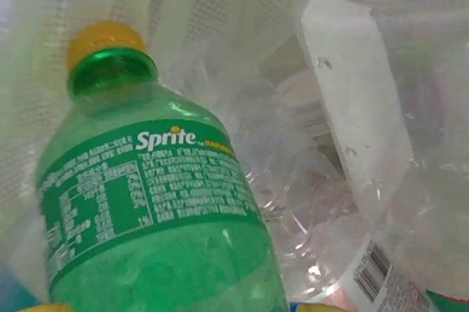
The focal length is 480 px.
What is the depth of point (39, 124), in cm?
17.8
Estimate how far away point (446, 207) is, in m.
0.15
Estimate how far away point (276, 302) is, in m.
0.11
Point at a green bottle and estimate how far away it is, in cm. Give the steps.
Pixel: (151, 210)
Opposite edges: (47, 249), (264, 223)
Size in pixels = sqrt((264 - 47)^2 + (249 - 223)^2) = 219 px
True size: about 5.4 cm
Distance from the camera = focal length * true size / size in pixels = 480 * 5.4 / 219 = 11.8 cm
